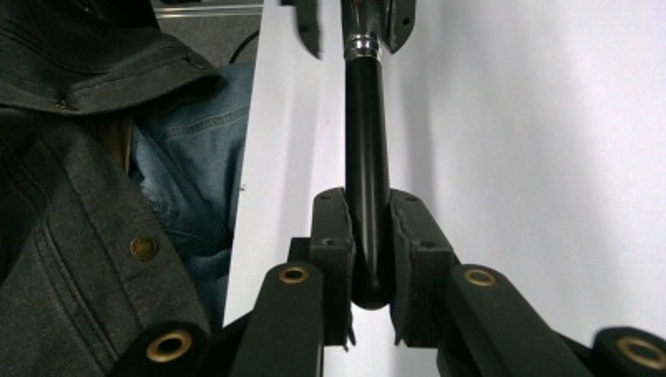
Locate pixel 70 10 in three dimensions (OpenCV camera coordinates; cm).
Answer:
(-21.0, -14.2, 28.5)

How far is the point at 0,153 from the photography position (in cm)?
21.8

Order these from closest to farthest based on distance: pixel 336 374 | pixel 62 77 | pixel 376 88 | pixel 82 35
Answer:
1. pixel 376 88
2. pixel 336 374
3. pixel 62 77
4. pixel 82 35

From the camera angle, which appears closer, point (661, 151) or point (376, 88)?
point (376, 88)

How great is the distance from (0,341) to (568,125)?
34.0cm

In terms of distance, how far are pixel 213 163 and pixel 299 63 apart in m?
0.13

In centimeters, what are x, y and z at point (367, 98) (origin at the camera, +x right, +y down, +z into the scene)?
(1.1, -2.8, 11.5)

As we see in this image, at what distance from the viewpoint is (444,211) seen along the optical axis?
17.5 cm

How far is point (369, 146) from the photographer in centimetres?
10.4

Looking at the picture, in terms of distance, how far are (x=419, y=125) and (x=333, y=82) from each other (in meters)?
0.06

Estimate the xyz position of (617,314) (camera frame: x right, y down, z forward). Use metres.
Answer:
(0.119, 0.053, 0.151)

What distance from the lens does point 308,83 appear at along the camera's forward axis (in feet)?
0.69

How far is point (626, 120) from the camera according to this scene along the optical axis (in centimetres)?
18.8

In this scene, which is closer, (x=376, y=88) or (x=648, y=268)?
(x=376, y=88)

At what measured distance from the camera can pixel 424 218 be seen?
88 mm

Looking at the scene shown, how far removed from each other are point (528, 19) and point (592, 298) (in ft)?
0.54

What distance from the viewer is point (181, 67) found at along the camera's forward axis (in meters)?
0.31

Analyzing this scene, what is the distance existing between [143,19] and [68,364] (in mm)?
388

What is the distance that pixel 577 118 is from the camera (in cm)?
19.0

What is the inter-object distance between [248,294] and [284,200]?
0.05 m

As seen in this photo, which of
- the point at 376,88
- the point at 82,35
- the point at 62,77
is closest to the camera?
the point at 376,88

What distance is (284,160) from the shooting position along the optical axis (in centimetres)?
19.2
